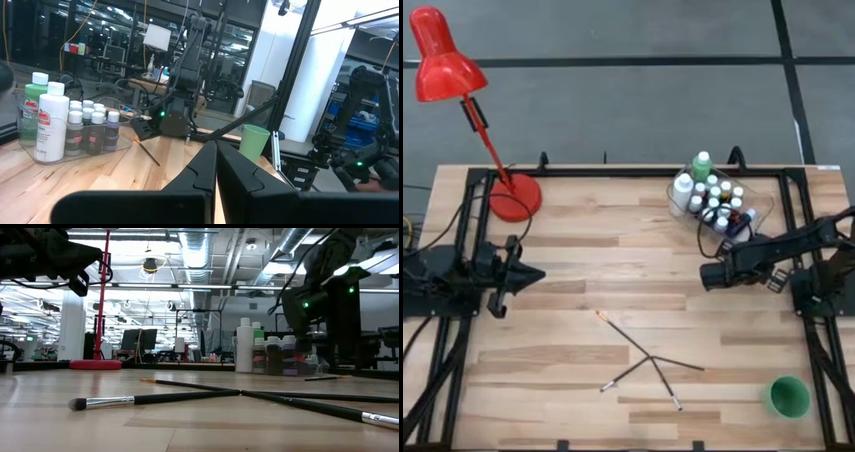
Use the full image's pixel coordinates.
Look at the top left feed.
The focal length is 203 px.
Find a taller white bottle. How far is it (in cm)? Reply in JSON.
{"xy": [51, 125], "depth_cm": 39.7}
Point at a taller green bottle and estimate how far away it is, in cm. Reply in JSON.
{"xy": [31, 102], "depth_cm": 42.6}
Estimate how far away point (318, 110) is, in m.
3.909
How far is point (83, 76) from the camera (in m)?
3.884
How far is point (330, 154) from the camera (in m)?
0.832
